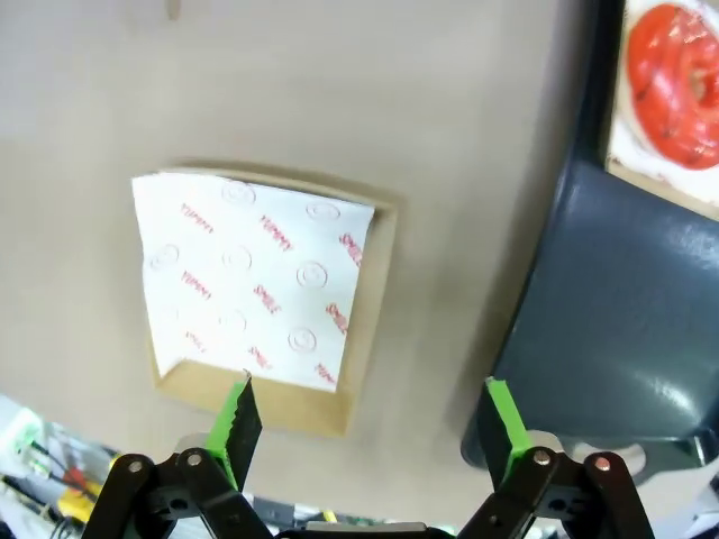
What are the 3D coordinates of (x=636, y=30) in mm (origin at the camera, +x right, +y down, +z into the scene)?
(137, -123, 141)

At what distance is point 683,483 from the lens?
12.01 inches

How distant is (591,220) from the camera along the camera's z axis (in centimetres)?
21.0

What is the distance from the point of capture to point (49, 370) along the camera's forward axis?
0.280m

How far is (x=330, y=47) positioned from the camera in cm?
19.1

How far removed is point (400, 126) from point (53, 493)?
81.0 cm

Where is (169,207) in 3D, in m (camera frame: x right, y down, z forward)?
(-0.101, -0.038, 0.197)

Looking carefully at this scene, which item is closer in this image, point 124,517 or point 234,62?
point 124,517

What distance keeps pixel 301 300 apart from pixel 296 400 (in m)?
0.069

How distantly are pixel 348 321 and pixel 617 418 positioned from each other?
225 millimetres

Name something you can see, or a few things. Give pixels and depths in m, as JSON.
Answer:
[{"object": "empty lined box", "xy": [376, 292], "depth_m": 0.238}]

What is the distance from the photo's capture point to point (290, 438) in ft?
0.932

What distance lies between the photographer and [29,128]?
207mm

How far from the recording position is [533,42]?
0.597 feet

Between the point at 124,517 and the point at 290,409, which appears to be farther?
the point at 290,409

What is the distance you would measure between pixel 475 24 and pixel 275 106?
0.383 feet

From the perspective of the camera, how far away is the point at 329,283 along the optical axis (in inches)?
9.34

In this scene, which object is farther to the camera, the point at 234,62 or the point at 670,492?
the point at 670,492
